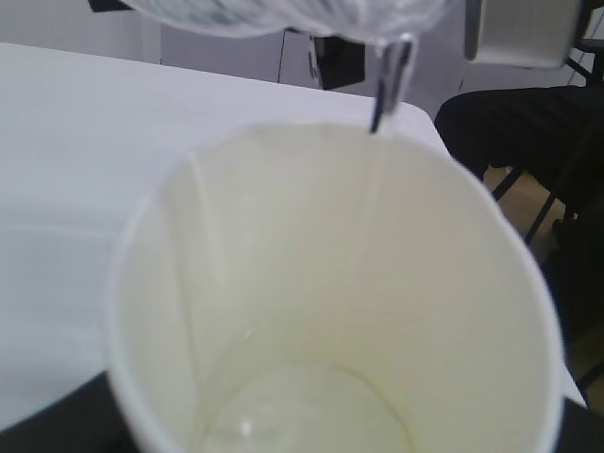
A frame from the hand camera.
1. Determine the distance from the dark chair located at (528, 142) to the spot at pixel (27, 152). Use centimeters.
~99cm
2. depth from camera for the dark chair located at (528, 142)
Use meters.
~1.03m
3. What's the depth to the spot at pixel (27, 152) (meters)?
~0.32m
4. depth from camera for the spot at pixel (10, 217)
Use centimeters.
~26cm
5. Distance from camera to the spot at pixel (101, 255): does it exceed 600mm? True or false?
False
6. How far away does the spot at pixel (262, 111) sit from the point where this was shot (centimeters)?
~43cm
